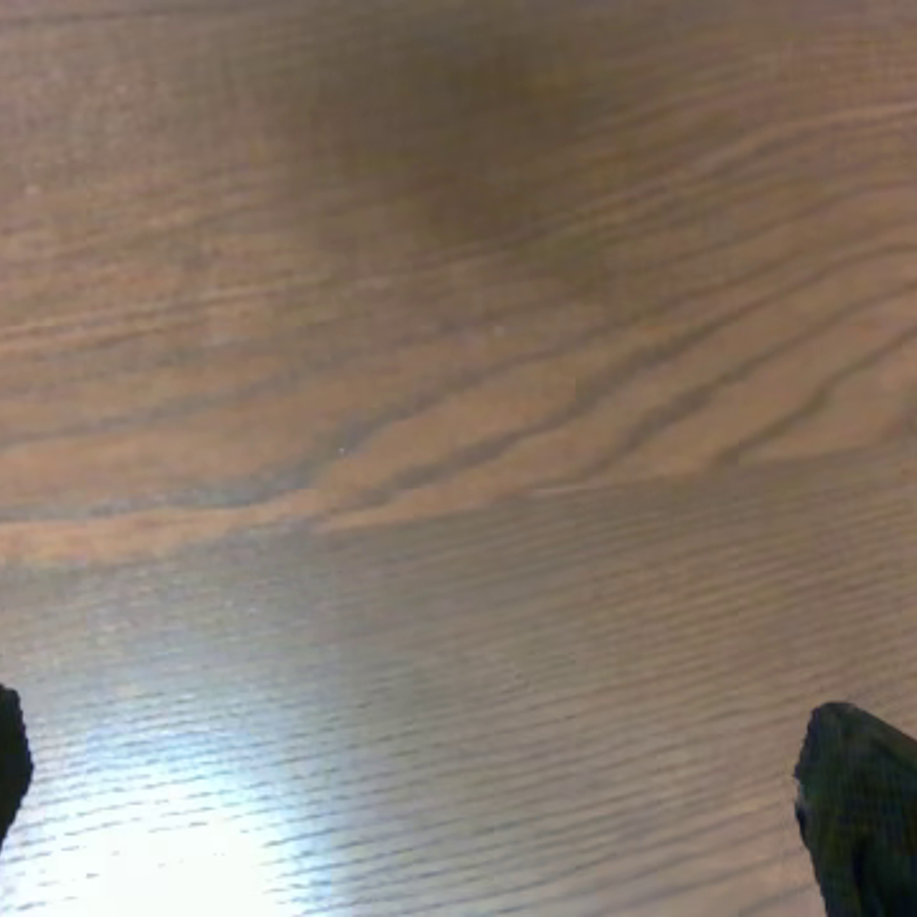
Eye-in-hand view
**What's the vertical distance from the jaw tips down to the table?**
195 mm

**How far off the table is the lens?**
291 mm

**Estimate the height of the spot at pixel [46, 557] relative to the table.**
0 mm

